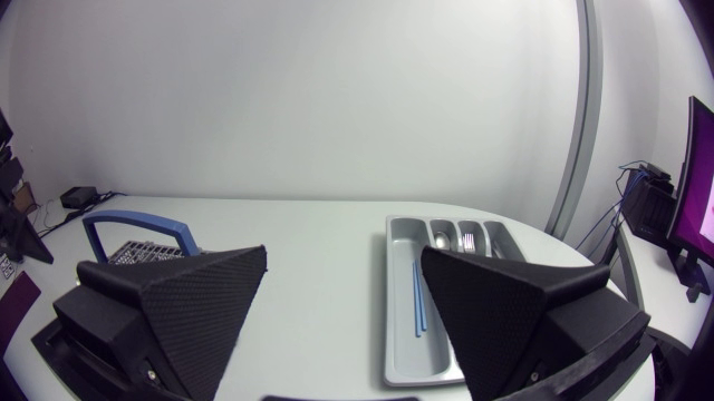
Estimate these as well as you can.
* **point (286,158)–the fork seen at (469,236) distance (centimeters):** 51.6
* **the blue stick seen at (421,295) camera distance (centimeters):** 39.4
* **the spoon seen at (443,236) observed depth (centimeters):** 51.8
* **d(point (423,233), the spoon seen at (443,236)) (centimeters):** 4.9
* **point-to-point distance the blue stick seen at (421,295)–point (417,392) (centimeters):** 18.0
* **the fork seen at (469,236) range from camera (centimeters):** 51.7
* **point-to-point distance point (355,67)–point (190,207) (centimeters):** 62.7
